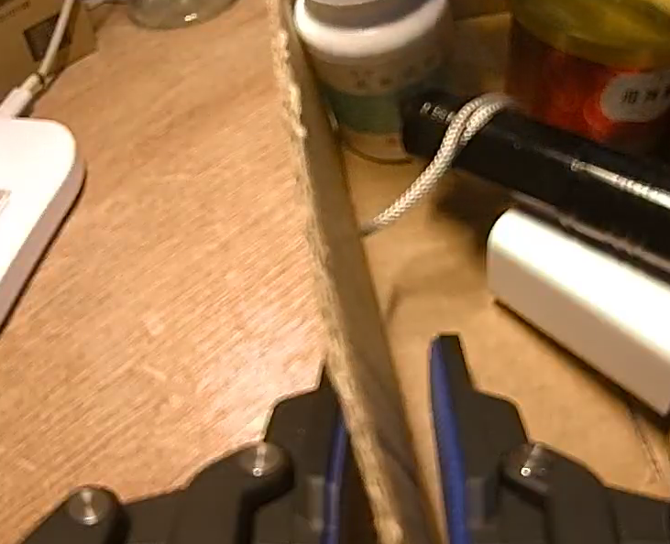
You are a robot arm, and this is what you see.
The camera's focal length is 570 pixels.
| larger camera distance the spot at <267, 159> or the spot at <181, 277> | the spot at <267, 159> |
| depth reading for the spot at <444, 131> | 12.8 cm |
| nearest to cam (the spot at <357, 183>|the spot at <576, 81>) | the spot at <576, 81> |
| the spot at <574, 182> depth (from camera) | 10.8 cm |
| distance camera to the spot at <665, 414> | 11.8 cm |
